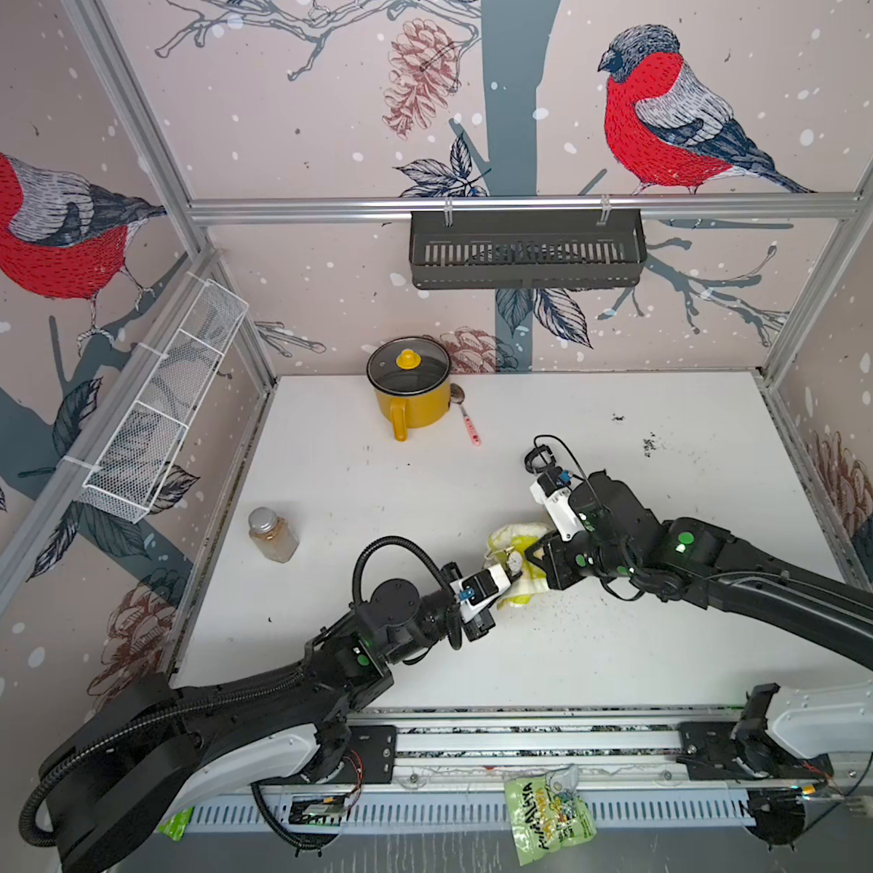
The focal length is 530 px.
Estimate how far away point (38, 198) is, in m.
0.669
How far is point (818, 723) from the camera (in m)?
0.608
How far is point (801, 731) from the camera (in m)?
0.605
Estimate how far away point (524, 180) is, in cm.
93.9
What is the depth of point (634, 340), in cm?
120.6
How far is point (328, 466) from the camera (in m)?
1.086
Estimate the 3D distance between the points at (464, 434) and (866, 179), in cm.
85.6
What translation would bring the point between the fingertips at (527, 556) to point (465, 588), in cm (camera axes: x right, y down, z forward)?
-8.1, 0.2, -13.8
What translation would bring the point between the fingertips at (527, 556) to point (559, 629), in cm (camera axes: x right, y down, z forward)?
5.9, 14.6, 10.2
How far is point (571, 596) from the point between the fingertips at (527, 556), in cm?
18.9
